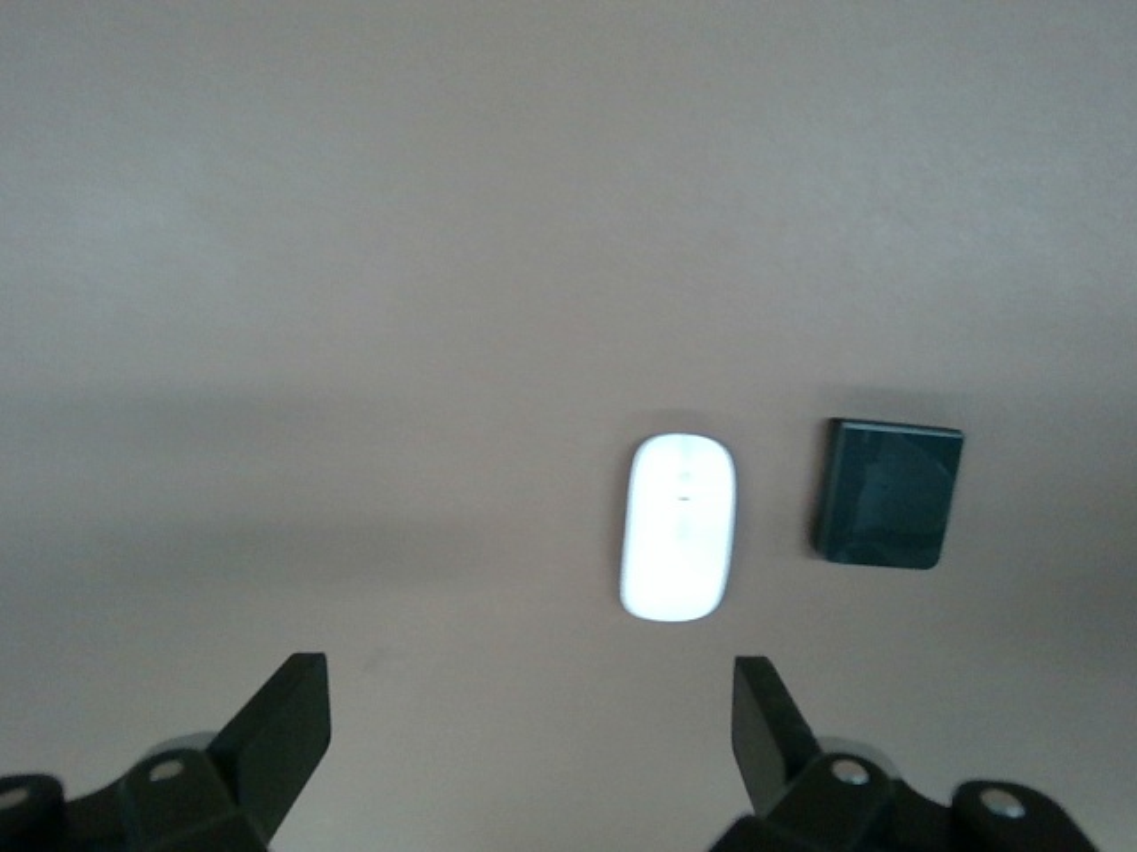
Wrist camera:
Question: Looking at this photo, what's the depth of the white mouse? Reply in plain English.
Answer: I'd estimate 382 mm.

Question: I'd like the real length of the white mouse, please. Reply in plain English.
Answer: I make the white mouse about 110 mm.

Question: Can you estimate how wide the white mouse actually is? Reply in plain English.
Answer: About 61 mm.

